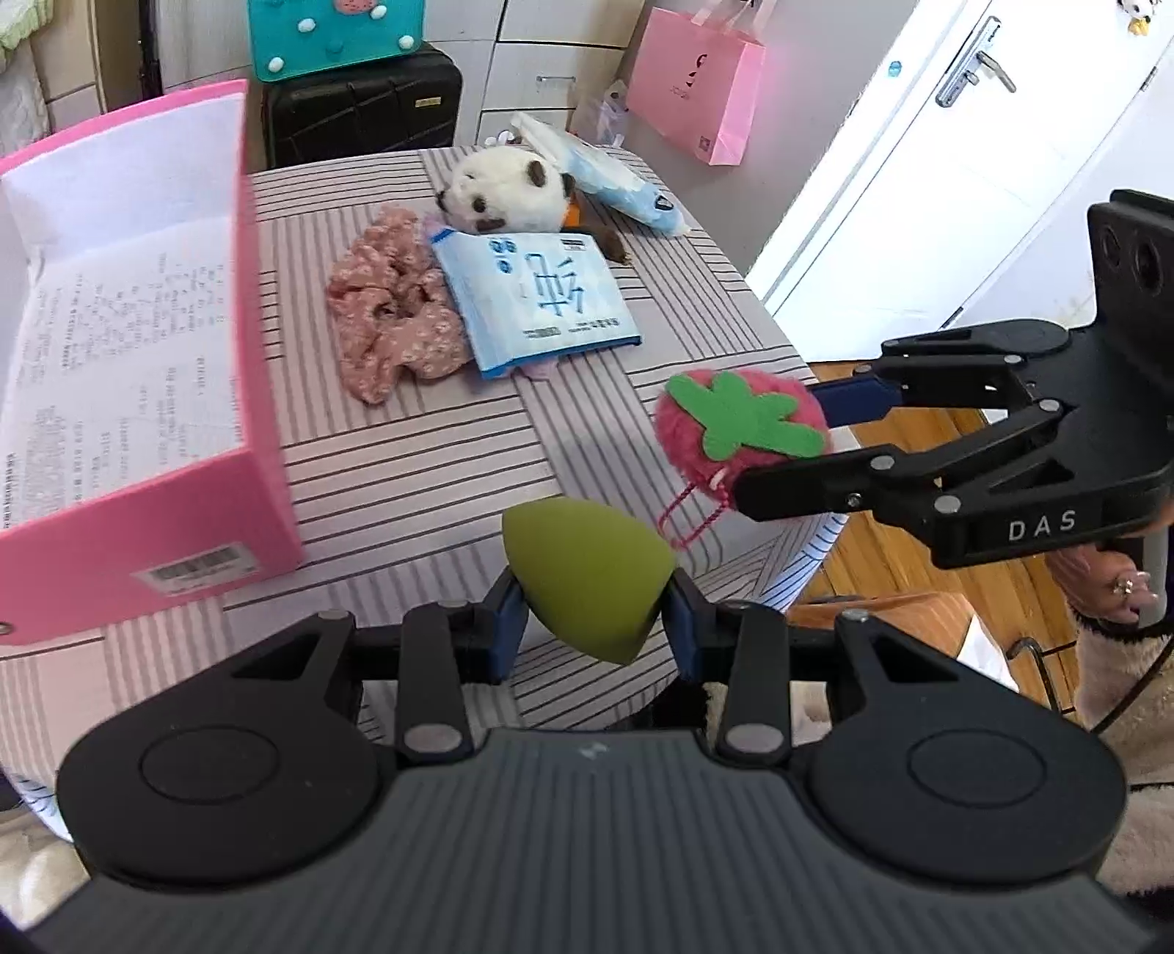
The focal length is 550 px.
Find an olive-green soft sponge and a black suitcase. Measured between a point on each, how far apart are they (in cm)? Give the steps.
Olive-green soft sponge: pixel (593, 571), depth ≈ 13.3 cm
Black suitcase: pixel (401, 100), depth ≈ 76.0 cm
Gap in the image plane ≈ 71.2 cm
Depth gap = 76.0 - 13.3 = 62.7 cm
Total distance = √(gap in the image plane² + depth gap²) = √(71.2² + 62.7²) = 94.9 cm
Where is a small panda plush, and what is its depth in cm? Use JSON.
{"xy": [503, 187], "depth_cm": 29.7}
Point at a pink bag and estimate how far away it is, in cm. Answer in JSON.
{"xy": [698, 71], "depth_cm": 84.4}
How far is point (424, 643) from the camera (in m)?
0.090
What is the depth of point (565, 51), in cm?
102.4
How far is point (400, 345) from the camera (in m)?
0.255
